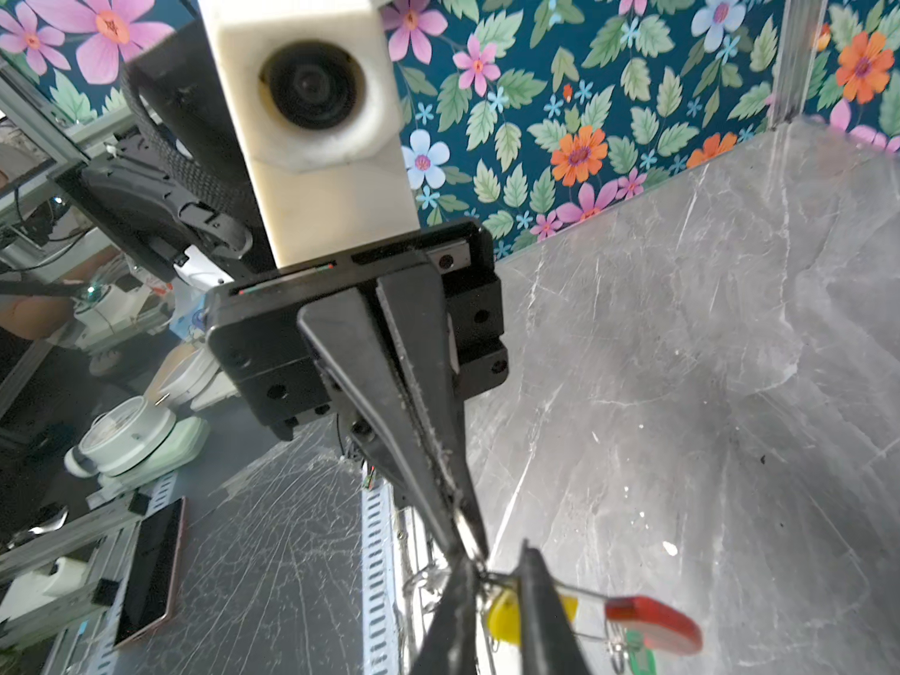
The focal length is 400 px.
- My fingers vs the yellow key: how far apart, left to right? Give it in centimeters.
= right 0.2
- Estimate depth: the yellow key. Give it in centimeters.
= 7.5
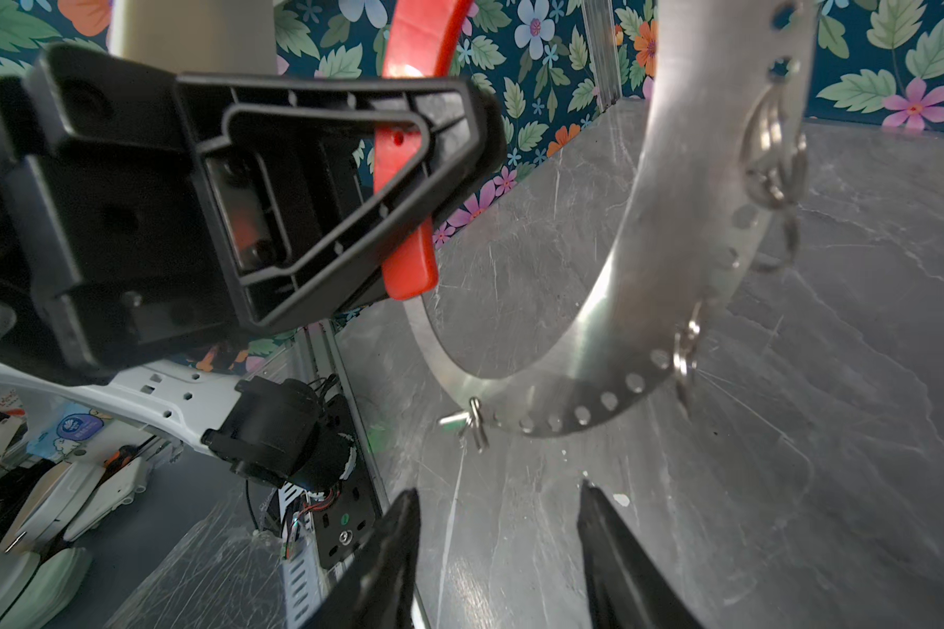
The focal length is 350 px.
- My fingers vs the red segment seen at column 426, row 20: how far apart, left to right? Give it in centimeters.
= left 1.5
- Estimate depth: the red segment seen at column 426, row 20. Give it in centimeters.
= 8.2
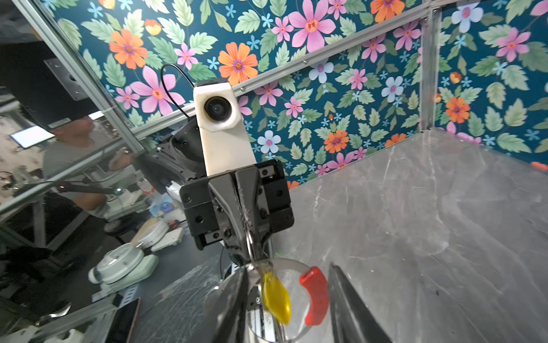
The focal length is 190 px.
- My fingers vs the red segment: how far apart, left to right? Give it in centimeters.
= right 2.1
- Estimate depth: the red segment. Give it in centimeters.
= 13.1
